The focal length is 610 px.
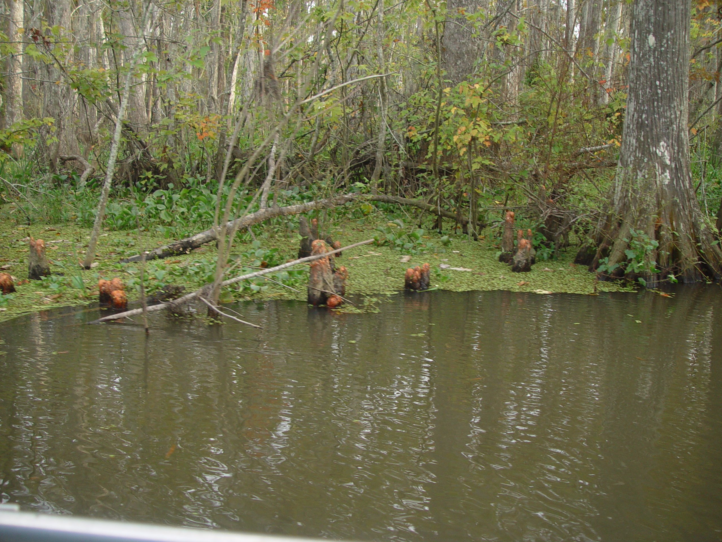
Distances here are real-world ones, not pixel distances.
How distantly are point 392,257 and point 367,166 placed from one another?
2778mm

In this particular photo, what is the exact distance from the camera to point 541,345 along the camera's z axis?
13.6 ft

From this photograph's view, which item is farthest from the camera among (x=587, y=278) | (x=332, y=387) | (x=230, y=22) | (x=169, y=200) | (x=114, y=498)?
(x=230, y=22)

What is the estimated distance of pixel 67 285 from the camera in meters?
5.44

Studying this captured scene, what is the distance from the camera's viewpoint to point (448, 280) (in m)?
6.14

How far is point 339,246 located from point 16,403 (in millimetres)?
4150

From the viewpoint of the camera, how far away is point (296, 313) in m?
4.95

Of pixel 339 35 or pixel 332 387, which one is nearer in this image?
pixel 332 387

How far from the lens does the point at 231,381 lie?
3354 mm

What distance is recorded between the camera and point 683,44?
6211 millimetres

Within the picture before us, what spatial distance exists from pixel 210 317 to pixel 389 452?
2.45m

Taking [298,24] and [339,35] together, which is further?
[339,35]

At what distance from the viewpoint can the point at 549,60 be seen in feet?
24.6

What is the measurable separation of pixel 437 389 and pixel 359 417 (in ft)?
1.88

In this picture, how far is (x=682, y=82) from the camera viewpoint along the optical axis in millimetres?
6262

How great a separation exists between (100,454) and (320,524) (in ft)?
3.40

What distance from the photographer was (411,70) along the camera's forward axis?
28.3 ft

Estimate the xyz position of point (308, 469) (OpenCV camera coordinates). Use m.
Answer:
(-0.21, 0.80, 2.44)

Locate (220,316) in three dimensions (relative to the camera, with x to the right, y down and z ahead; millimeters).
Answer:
(-1081, 347, 4668)

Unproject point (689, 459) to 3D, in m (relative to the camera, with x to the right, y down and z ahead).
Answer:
(1.40, 0.81, 2.59)

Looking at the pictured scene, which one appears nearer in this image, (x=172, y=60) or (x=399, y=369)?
(x=399, y=369)

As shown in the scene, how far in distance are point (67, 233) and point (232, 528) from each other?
6656 mm

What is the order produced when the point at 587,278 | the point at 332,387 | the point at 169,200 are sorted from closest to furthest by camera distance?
the point at 332,387
the point at 587,278
the point at 169,200
